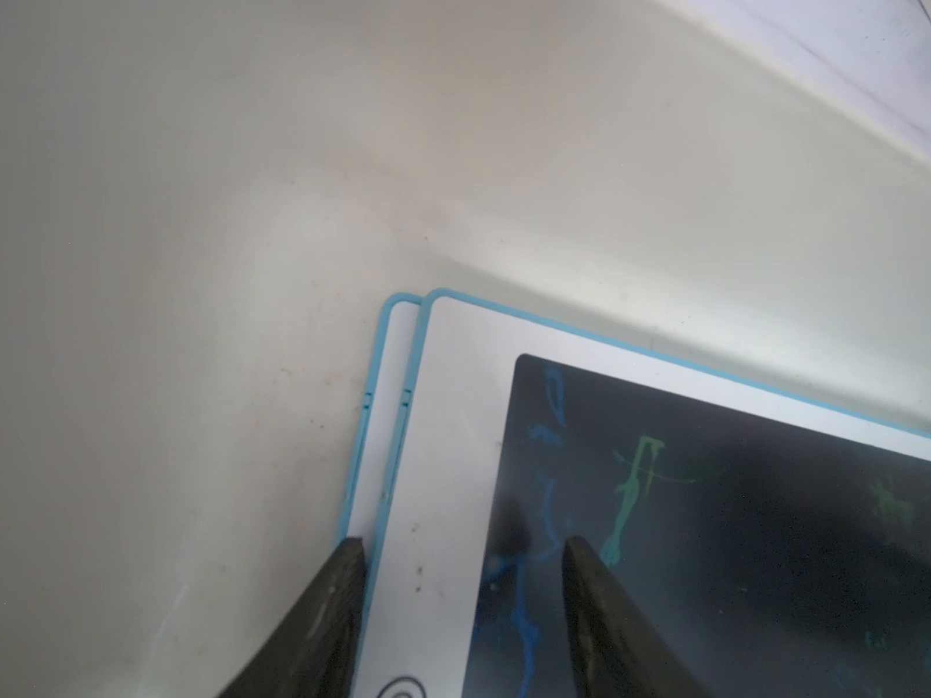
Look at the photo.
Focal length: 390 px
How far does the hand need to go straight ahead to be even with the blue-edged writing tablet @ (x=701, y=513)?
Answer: 0.9 inches.
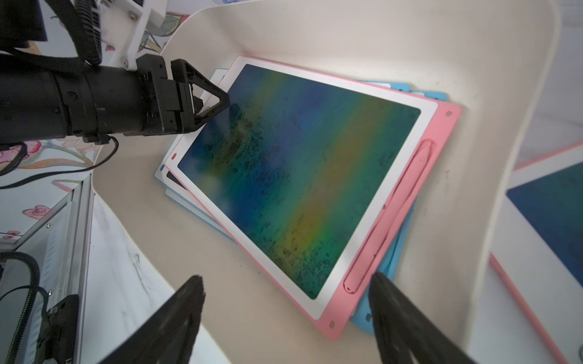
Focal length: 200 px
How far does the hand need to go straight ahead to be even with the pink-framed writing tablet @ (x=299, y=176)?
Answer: 3.9 inches.
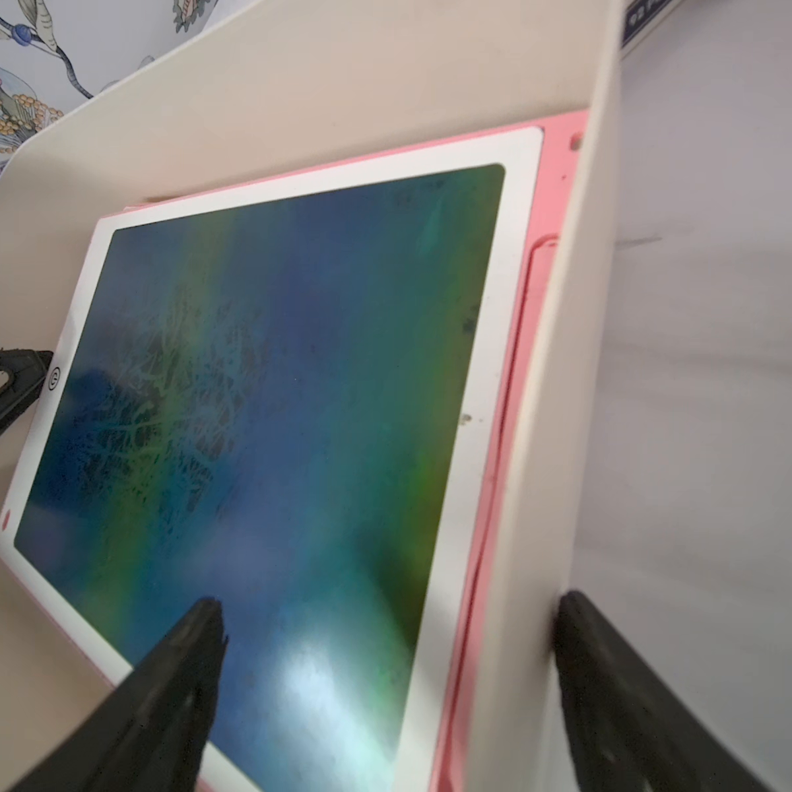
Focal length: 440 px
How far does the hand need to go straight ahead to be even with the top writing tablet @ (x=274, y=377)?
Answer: 2.9 inches.
